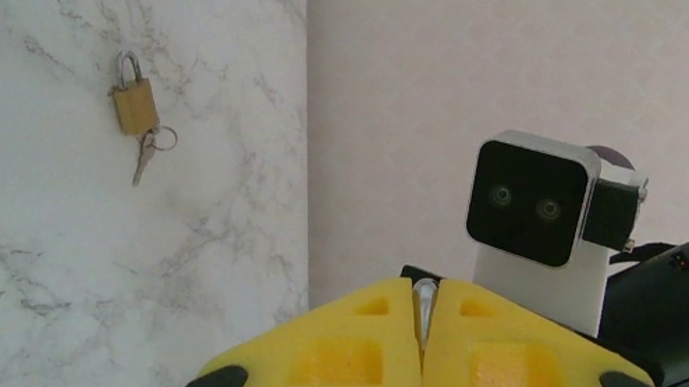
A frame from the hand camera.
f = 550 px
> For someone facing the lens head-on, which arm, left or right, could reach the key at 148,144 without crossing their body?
right
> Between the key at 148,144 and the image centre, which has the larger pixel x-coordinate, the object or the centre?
the centre
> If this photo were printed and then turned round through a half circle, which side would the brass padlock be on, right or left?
right
